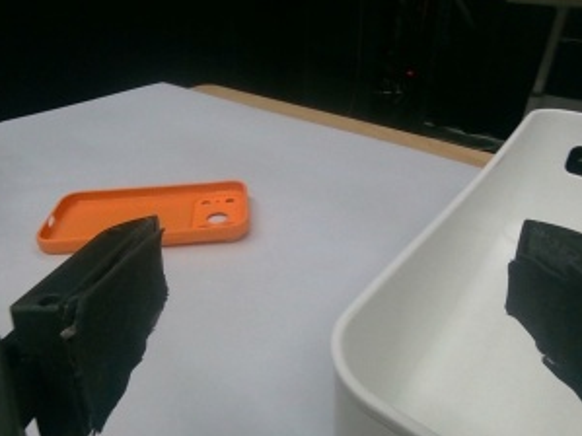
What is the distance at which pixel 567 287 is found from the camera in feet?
0.25

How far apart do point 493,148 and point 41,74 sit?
1.88 metres

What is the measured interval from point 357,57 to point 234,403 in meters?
1.46

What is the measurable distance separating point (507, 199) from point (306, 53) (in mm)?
1402

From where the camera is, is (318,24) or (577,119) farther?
(318,24)

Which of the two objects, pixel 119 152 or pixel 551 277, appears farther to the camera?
pixel 119 152

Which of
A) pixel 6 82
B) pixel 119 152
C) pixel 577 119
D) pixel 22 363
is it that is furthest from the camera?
pixel 6 82

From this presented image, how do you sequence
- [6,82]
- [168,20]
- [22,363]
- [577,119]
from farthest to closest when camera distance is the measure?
[168,20] → [6,82] → [577,119] → [22,363]

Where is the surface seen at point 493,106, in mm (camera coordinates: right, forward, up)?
(971, 2013, 537)

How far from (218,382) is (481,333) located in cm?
14.5

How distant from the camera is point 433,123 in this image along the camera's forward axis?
2178 millimetres

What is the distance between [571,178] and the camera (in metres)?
0.29

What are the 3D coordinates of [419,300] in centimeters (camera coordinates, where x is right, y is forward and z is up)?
(5.3, 17.4, -3.4)

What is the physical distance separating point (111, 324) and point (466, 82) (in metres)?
2.23

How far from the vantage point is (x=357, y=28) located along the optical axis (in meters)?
1.41

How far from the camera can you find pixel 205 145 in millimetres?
469

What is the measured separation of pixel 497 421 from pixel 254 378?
11.5cm

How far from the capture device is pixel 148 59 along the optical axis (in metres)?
1.38

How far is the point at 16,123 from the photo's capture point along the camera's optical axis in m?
0.52

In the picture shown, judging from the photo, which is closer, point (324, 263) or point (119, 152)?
point (324, 263)

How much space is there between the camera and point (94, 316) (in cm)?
6.6

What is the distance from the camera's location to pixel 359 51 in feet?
4.79

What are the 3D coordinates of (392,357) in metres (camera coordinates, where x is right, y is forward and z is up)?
(0.041, 0.171, -0.056)
